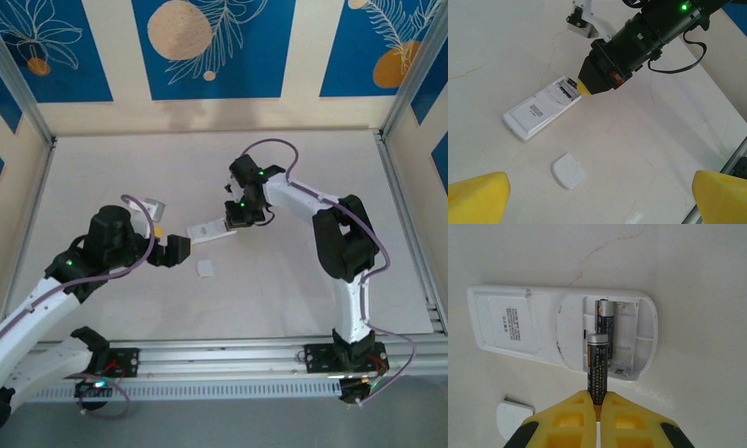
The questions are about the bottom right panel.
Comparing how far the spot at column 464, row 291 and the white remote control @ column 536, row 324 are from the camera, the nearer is the white remote control @ column 536, row 324.
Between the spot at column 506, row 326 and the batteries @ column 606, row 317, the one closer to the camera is the batteries @ column 606, row 317.
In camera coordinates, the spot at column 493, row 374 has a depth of 0.182m.
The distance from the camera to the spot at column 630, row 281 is 0.112m.
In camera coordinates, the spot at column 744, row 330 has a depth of 0.099m.
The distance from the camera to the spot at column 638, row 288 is 0.112m.
